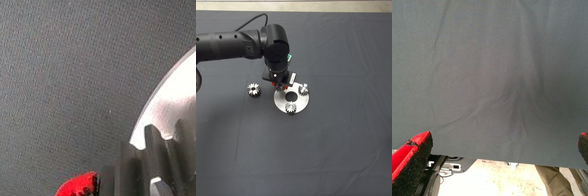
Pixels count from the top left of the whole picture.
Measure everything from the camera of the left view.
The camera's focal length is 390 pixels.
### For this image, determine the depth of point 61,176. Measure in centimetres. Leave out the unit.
13.8

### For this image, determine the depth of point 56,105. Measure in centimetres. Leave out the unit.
12.9

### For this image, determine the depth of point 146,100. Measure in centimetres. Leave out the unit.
12.4

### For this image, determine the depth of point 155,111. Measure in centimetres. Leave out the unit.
11.8

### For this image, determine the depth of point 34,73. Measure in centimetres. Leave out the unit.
12.7

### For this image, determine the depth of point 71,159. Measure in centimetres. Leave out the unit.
13.5

